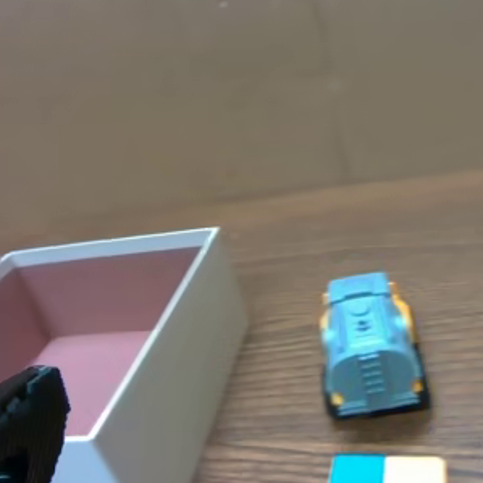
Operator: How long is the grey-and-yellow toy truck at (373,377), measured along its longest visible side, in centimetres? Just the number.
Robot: 8.2
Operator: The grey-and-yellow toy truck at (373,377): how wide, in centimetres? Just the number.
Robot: 5.2
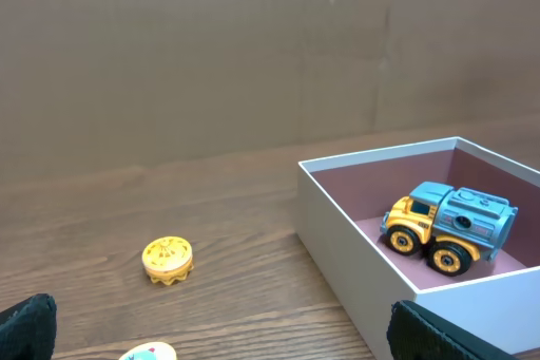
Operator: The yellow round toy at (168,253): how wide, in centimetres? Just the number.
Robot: 4.9
